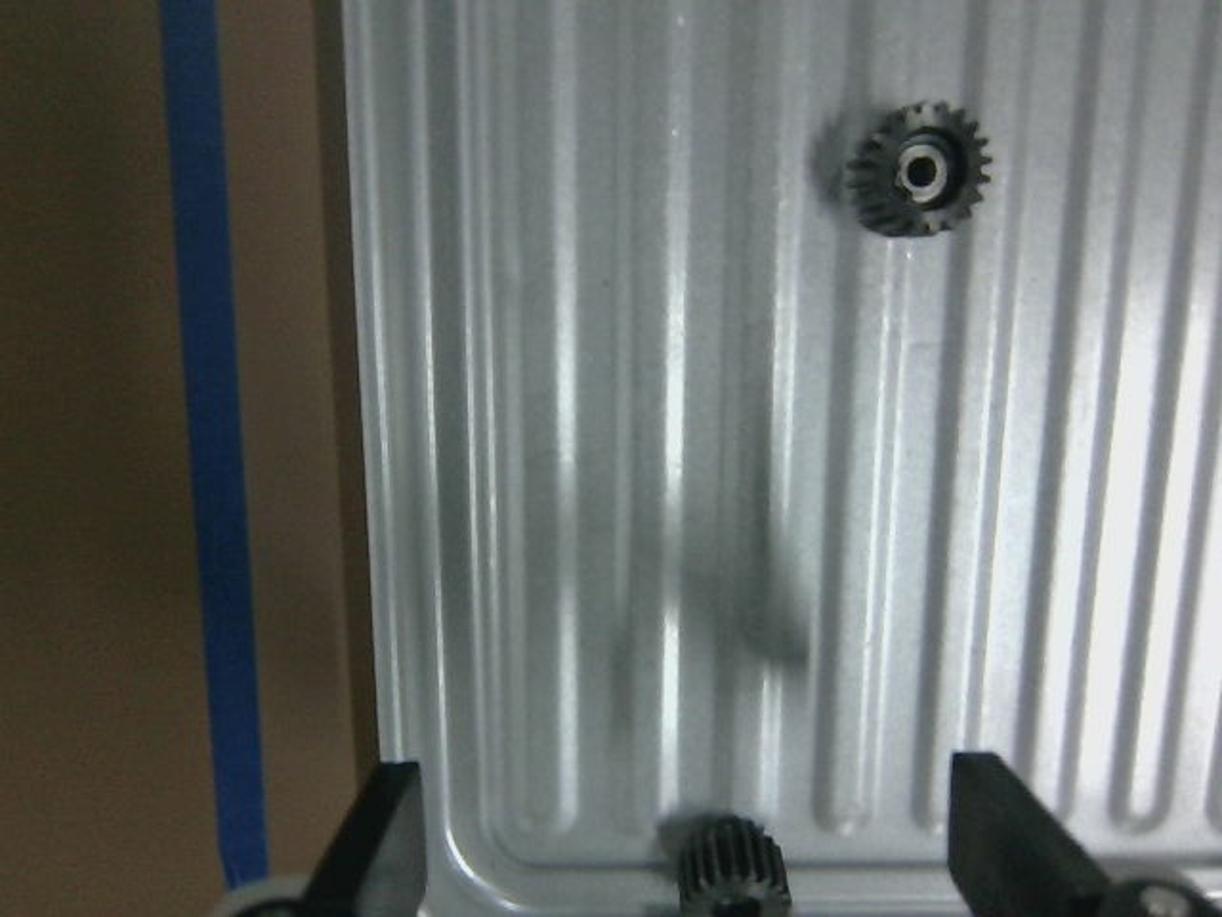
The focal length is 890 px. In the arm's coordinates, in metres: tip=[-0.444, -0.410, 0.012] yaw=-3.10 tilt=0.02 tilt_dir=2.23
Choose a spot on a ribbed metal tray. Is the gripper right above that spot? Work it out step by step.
Ribbed metal tray: at (770, 505)
Spot straight below the gripper: (673, 737)
Offset right in the image ≈ 0.019 m
Offset up in the image ≈ 0.047 m
Image right, in the arm's axes = (cos(yaw), sin(yaw)) = (cos(-3.10), sin(-3.10)) = (-0.999, -0.042)
Image up, in the arm's axes = (-sin(yaw), cos(yaw)) = (0.042, -0.999)
Move = offset right × image right + offset up × image up = 0.019 × (-0.999, -0.042) + 0.047 × (0.042, -0.999) = (-0.017, -0.048) m
Goal = tip + move = (-0.444, -0.410) + (-0.017, -0.048) = (-0.461, -0.458) m
Distance to move = √((-0.017)² + (-0.048)²) = 0.051 m
Lined up (within 0.02 m)? 0.051 ≥ 0.02, so no
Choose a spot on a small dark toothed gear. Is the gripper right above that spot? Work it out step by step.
Small dark toothed gear: at (919, 176)
Spot straight below the gripper: (673, 737)
Offset right in the image ≈ 0.042 m
Offset up in the image ≈ 0.105 m
Image right, in the arm's axes = (cos(yaw), sin(yaw)) = (cos(-3.10), sin(-3.10)) = (-0.999, -0.042)
Image up, in the arm's axes = (-sin(yaw), cos(yaw)) = (0.042, -0.999)
Move = offset right × image right + offset up × image up = 0.042 × (-0.999, -0.042) + 0.105 × (0.042, -0.999) = (-0.038, -0.107) m
Goal = tip + move = (-0.444, -0.410) + (-0.038, -0.107) = (-0.482, -0.517) m
Distance to move = √((-0.038)² + (-0.107)²) = 0.114 m
Lined up (within 0.02 m)? 0.114 ≥ 0.02, so no
